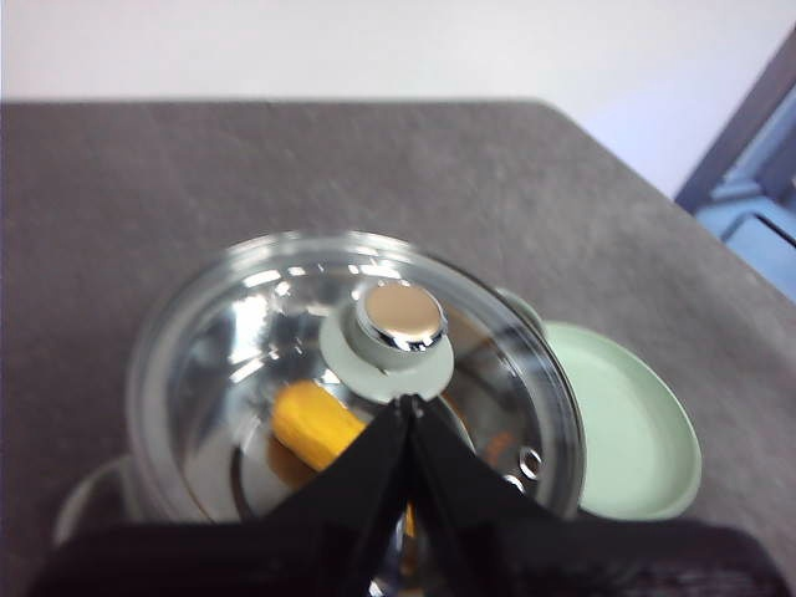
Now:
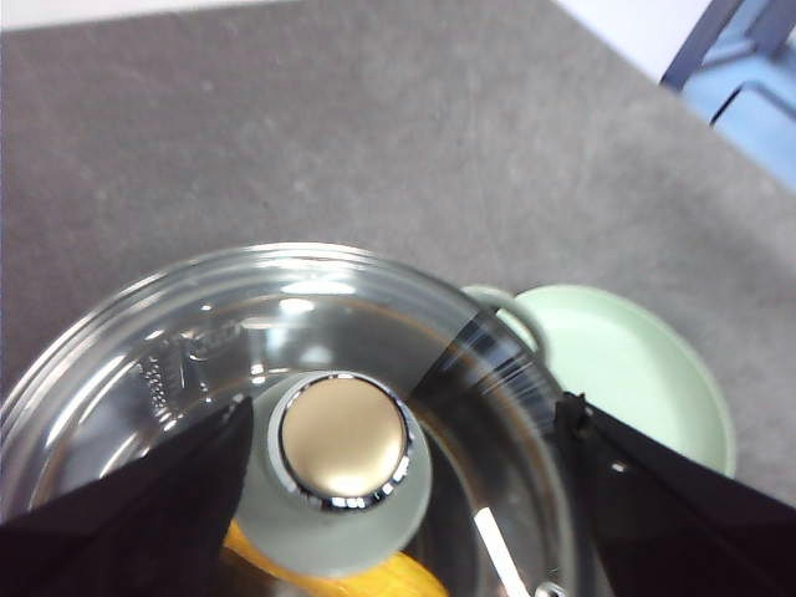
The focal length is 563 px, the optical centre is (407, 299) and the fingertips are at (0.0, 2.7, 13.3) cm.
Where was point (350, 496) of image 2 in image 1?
[404, 341]
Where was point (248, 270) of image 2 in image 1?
[326, 248]
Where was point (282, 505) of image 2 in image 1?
[355, 358]
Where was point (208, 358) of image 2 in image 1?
[286, 318]
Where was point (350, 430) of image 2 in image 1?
[406, 311]
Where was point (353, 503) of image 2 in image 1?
[406, 345]
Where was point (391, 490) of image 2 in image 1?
[429, 345]
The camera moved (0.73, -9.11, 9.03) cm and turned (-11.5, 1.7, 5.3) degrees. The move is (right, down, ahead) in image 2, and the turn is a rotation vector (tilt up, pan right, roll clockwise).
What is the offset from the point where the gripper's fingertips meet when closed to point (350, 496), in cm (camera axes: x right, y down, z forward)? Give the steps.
In image 1: (404, 341)
Lens distortion: small
Without the rotation = (404, 341) rotated by (11.5, -1.7, -5.3) degrees = (386, 229)
Disparity in y = 229 - 496 = -267 px
Pixels from centre = 229 - 299 = -70 px
Depth = (focal length * move down - pixels from centre * move ahead) / disparity = (563 * (-9.11) - (-70) * 9.03) / (-267) = (-5128.93 - (-632.1)) / (-267) = -4496.83 / (-267) = 16.8 cm
Right of the camera = (x - centre x) * depth / focal length = (350 - 407) * 16.8 / 563 = -1.7 cm
Down from the camera = (y - centre y) * depth / focal length = (496 - 299) * 16.8 / 563 = 5.9 cm
From the fingertips = (right, down, depth) - fingertips = (-1.7, 5.9, 16.8) - (0.0, 2.7, 13.3) = (-1.7, 3.2, 3.5) cm
If I closed now, would that point be between the fingertips? no
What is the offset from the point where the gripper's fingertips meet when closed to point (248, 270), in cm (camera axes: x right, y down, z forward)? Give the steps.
In image 1: (326, 248)
Lens distortion: small
Without the rotation = (326, 248) rotated by (11.5, -1.7, -5.3) degrees = (295, 139)
Disparity in y = 139 - 270 = -131 px
Pixels from centre = 139 - 299 = -160 px
Depth = (focal length * move down - pixels from centre * move ahead) / disparity = (563 * (-9.11) - (-160) * 9.03) / (-131) = (-5128.93 - (-1444.8)) / (-131) = -3684.13 / (-131) = 28.1 cm
Right of the camera = (x - centre x) * depth / focal length = (248 - 407) * 28.1 / 563 = -7.9 cm
Down from the camera = (y - centre y) * depth / focal length = (270 - 299) * 28.1 / 563 = -1.4 cm
From the fingertips = (right, down, depth) - fingertips = (-7.9, -1.4, 28.1) - (0.0, 2.7, 13.3) = (-7.9, -4.1, 14.8) cm
If I closed now, would that point be between the fingertips? no
